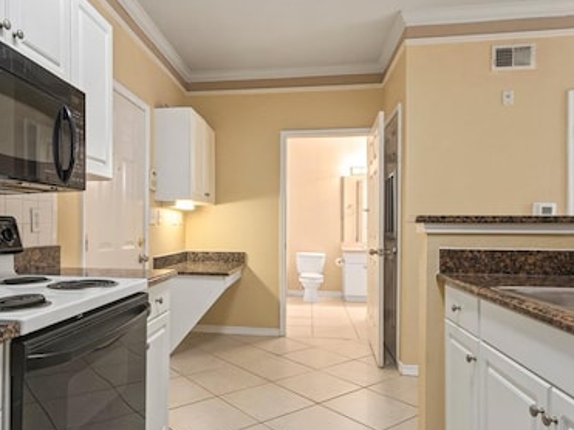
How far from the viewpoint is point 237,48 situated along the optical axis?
3.77m

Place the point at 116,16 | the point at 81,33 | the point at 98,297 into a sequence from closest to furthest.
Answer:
the point at 98,297 → the point at 81,33 → the point at 116,16

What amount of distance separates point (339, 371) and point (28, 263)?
2.38 meters

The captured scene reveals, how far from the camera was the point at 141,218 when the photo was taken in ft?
10.5

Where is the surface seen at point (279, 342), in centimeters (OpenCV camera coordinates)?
(-9, 120, 405)

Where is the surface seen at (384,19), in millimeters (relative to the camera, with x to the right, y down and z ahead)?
(715, -1478, 3389)

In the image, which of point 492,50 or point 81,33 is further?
point 492,50

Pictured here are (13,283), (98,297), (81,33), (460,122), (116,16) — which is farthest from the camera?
(460,122)

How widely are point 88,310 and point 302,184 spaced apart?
567 centimetres

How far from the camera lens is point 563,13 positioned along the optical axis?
3269 millimetres

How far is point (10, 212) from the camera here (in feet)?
5.52

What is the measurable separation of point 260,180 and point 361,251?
8.21 feet

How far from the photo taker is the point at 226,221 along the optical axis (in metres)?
4.34

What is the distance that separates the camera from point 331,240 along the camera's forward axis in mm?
6712

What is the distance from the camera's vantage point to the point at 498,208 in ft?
10.9

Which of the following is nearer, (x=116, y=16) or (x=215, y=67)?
(x=116, y=16)

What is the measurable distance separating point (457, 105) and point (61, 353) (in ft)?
10.3

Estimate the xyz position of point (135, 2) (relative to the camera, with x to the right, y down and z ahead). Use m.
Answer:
(-1.05, -1.46, 2.90)

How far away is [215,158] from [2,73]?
10.4ft

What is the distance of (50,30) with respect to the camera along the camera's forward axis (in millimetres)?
1507

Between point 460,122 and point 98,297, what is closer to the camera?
point 98,297

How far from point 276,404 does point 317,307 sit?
10.7 feet

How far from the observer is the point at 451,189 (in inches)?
130
